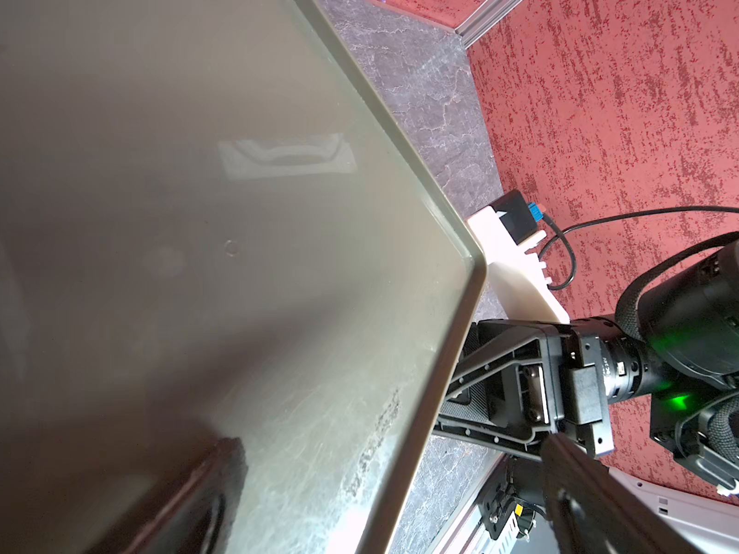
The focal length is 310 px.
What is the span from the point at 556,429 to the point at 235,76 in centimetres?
20.7

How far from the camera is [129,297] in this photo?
0.090 m

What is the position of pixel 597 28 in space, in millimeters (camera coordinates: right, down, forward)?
(402, -408, 516)

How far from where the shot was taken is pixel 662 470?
62.5 centimetres

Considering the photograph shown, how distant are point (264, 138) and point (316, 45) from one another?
2.08 inches

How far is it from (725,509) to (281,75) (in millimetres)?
634

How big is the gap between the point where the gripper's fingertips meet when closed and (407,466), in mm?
48

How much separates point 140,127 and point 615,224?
2.371 ft

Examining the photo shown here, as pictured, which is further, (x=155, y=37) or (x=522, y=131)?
(x=522, y=131)

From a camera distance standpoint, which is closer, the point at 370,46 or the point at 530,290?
the point at 530,290

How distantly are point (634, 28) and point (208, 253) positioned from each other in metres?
0.727

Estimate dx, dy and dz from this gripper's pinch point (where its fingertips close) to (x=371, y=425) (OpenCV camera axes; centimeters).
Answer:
(-0.6, 0.8, 3.6)

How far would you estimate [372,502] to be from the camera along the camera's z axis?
0.127m

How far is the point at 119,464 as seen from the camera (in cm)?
8.3

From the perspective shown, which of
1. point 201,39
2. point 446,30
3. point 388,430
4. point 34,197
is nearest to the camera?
point 34,197

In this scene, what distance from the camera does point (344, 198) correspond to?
135mm

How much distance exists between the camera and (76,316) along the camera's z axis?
83mm

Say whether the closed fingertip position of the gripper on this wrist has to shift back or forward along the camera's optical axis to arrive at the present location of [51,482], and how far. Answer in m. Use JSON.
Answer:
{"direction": "back", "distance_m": 0.019}

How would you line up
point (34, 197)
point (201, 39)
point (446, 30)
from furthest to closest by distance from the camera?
point (446, 30) → point (201, 39) → point (34, 197)

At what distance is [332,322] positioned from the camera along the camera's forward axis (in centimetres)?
12.5

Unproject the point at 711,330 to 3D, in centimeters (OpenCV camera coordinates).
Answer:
(17.8, 2.6, 15.0)

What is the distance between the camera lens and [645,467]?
649mm

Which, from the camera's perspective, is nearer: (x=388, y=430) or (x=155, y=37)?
(x=155, y=37)

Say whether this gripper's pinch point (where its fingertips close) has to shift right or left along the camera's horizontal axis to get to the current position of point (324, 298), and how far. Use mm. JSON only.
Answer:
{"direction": "left", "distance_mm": 24}

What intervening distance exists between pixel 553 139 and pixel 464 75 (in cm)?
21.9

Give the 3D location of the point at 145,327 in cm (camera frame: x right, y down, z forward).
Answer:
(-6.2, 1.3, 9.1)

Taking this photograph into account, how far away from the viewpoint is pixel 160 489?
3.48 inches
